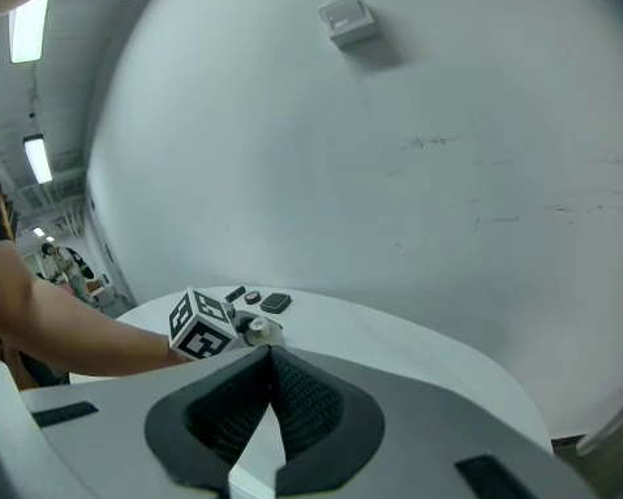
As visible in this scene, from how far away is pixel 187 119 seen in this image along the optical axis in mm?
515

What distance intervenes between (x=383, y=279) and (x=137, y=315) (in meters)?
0.879

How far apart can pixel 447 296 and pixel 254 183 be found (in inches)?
21.33

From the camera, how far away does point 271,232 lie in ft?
1.792

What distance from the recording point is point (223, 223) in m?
0.623

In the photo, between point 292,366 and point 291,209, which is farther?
point 291,209

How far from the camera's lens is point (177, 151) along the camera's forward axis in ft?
1.947

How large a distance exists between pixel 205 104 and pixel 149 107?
1.443 feet

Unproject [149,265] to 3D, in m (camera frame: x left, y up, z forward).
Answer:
(1.250, -0.119, 1.208)

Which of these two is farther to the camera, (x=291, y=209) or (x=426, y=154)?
(x=291, y=209)

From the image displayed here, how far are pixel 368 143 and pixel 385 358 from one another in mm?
390

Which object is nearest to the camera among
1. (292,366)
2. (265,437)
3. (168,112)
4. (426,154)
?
(292,366)

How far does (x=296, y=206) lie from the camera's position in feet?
1.575

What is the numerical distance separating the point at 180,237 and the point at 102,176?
1.580 meters

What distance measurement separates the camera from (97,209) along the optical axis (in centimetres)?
173.1

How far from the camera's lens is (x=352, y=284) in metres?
0.492

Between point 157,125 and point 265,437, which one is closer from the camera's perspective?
point 265,437

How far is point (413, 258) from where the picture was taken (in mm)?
404

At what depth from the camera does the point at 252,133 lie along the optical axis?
448 millimetres

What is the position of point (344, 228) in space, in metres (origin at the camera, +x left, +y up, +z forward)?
(-0.075, 0.047, 0.449)

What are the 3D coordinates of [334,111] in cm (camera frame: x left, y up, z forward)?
(-5.5, 27.7, 35.7)

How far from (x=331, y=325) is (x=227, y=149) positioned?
544 millimetres

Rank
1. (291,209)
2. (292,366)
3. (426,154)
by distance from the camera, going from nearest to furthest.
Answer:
(292,366), (426,154), (291,209)
